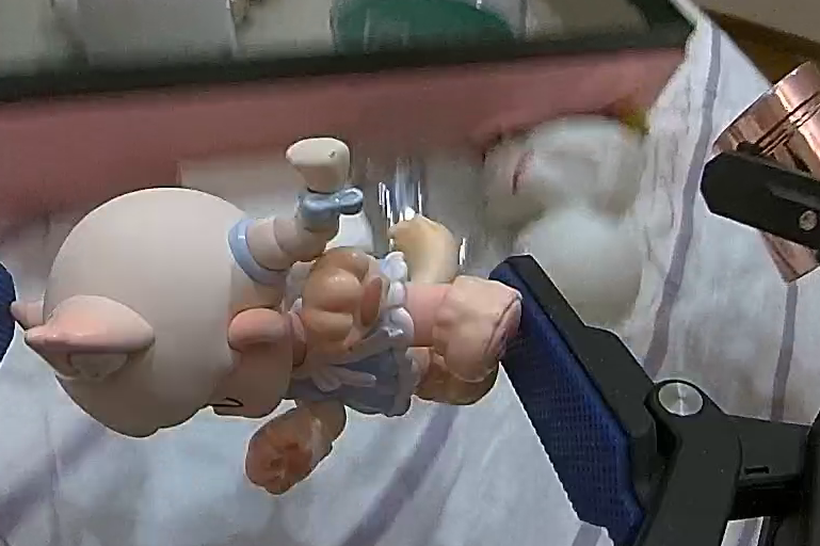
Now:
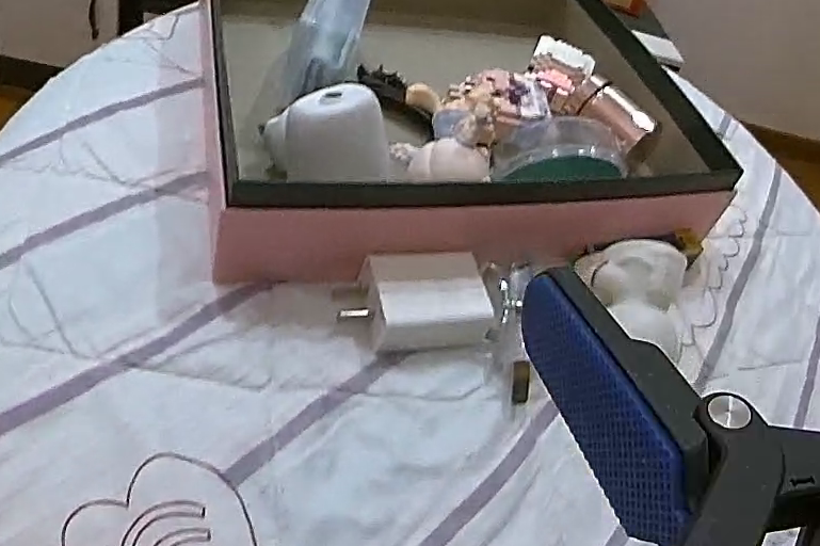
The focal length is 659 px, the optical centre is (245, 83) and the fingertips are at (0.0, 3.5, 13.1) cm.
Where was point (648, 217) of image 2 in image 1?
[575, 88]
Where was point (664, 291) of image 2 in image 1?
[617, 193]
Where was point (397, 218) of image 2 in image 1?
[213, 104]
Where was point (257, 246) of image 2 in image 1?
[15, 162]
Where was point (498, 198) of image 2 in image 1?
[354, 68]
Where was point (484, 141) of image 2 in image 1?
out of view
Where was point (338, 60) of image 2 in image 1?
out of view
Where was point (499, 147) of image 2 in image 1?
[364, 5]
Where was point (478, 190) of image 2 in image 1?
[329, 60]
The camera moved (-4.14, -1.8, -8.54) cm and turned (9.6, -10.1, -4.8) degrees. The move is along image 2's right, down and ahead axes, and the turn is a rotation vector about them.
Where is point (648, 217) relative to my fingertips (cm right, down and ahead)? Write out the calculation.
Match in image 1: (575, 88)
Lens distortion: too large to triangulate
Depth ~ 27.9 cm
Right of the camera ~ 20.1 cm
Down from the camera ~ 6.7 cm
From the fingertips = (right, down, depth) - fingertips = (20.1, 6.7, 27.9) - (0.0, 3.5, 13.1) = (20.1, 3.2, 14.8) cm
Would the fingertips close on that exact spot? no
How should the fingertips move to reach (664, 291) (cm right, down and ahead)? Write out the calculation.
Match in image 1: (617, 193)
Lens distortion: too large to triangulate
Depth ~ 23.2 cm
Right of the camera ~ 18.1 cm
Down from the camera ~ 9.0 cm
From the fingertips = (right, down, depth) - fingertips = (18.1, 9.0, 23.2) - (0.0, 3.5, 13.1) = (18.1, 5.5, 10.1) cm
Would the fingertips close on that exact spot? no
